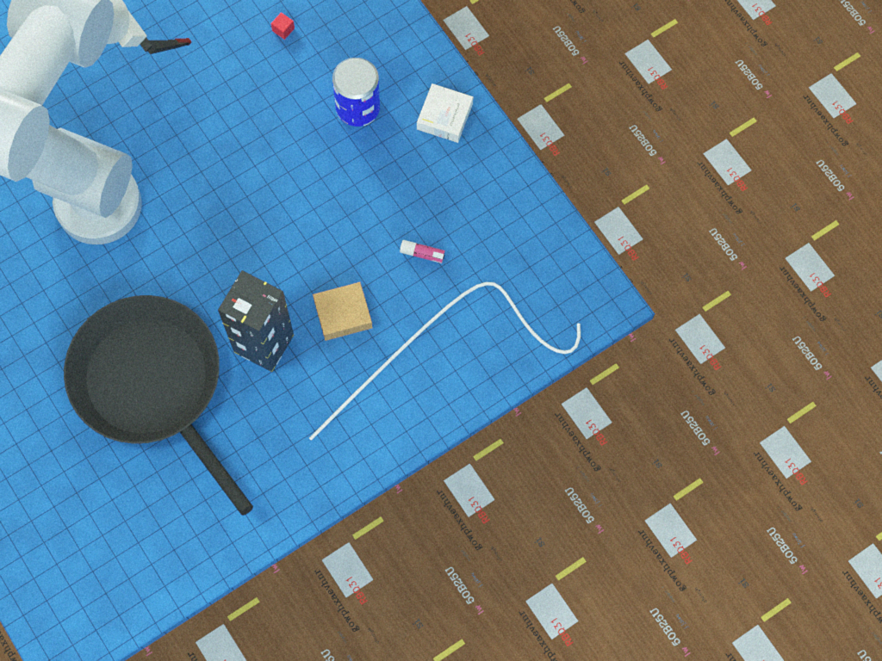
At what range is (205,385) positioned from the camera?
239.4 centimetres

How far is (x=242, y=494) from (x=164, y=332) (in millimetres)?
314

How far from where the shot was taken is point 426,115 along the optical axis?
2523 millimetres

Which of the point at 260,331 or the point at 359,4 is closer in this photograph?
the point at 260,331

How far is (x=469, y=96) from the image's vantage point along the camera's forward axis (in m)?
2.535

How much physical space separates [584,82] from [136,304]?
1.496 m

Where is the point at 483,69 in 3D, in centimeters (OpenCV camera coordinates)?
(9.9, -60.6, 355.2)

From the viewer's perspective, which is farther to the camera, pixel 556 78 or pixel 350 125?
pixel 556 78

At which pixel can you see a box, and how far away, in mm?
(342, 311), 2413 mm

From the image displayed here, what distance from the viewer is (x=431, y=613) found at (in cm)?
316.0

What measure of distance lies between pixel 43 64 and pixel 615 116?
5.663 feet

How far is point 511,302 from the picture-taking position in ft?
8.034

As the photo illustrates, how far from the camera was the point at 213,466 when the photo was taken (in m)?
2.302

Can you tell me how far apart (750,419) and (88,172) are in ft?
5.340

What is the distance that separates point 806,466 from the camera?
128.72 inches

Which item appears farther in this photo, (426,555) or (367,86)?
(426,555)

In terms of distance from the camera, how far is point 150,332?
2424mm

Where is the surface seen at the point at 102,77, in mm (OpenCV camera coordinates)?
(-568, -424, 2567)
